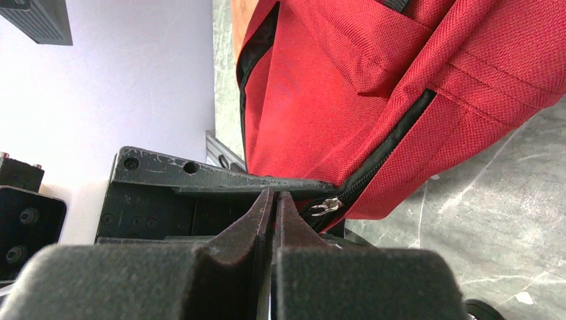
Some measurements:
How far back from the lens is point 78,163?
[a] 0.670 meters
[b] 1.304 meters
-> a
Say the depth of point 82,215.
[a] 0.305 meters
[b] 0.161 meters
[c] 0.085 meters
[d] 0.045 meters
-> b
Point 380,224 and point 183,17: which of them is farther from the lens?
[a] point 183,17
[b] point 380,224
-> a
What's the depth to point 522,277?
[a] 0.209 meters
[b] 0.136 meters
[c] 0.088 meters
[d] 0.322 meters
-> a
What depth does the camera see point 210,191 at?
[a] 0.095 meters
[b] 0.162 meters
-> b
